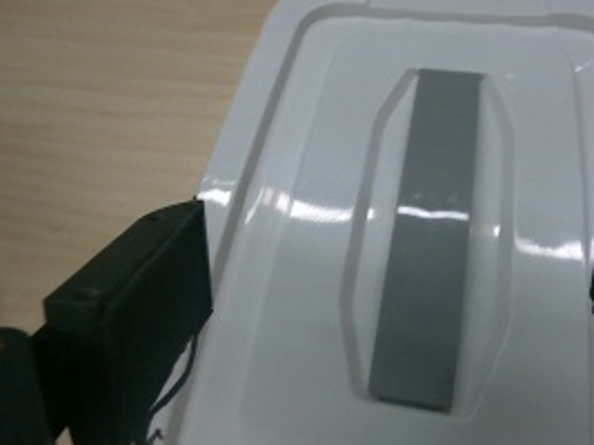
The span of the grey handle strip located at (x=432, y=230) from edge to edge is 2.5 cm.
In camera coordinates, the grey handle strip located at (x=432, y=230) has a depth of 16.3 cm.
